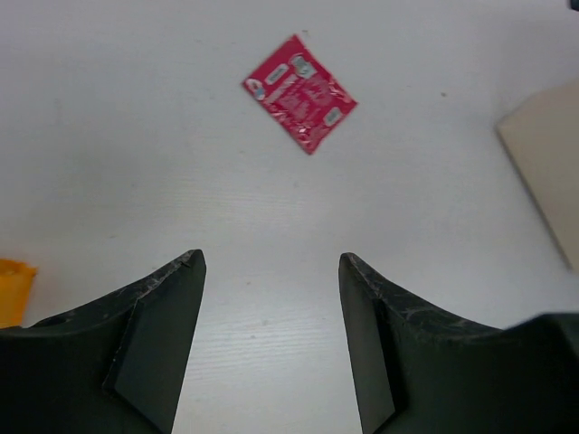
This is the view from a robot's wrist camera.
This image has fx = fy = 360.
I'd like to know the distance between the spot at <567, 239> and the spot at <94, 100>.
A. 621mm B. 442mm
A
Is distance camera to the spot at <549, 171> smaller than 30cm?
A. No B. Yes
A
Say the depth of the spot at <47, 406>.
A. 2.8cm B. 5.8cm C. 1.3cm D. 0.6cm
B
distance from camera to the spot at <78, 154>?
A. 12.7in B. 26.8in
A
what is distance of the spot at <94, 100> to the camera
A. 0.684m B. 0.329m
B
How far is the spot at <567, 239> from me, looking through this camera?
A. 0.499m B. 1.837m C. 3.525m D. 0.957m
A
